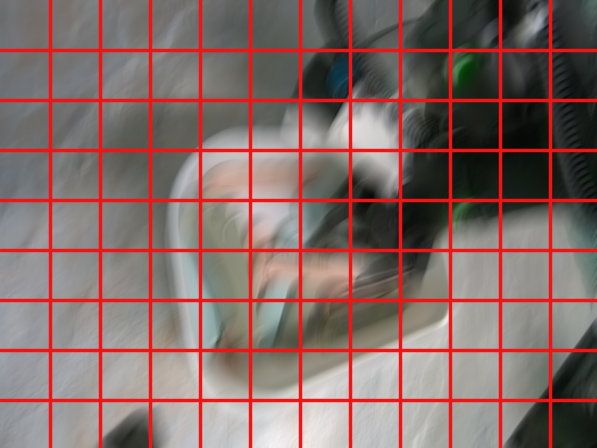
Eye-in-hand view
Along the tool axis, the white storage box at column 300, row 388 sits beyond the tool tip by 4.5 inches.
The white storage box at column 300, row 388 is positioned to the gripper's left.
